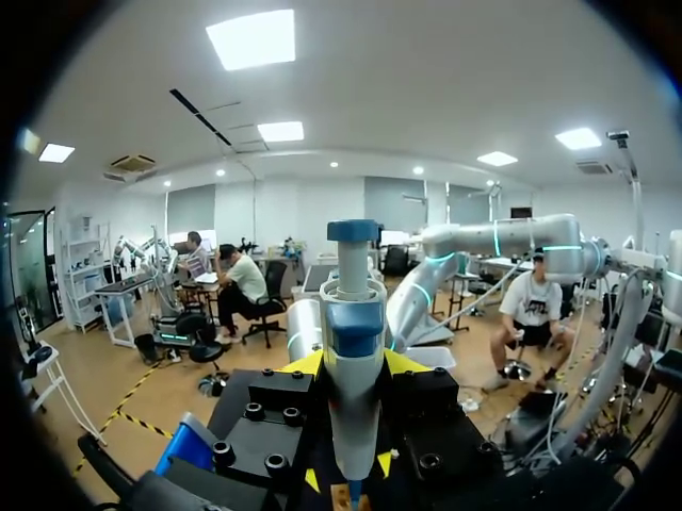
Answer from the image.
camera range to the spot at (401,319) = 2 feet.
3D dist the spot at (528,155) to the spot at (370,190) = 12 feet.
estimated depth of the spot at (528,155) = 9 feet.
